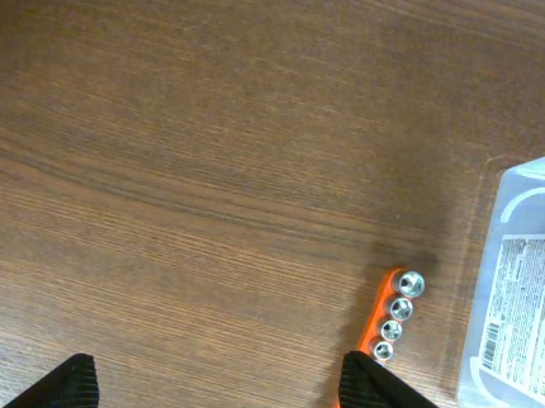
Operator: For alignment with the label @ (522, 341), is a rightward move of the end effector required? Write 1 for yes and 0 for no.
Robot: 1
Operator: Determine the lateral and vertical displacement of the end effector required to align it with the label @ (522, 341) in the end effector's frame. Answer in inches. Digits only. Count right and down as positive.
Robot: 6.6, 3.3
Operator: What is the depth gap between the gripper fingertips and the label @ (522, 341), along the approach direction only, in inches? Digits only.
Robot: 4.2
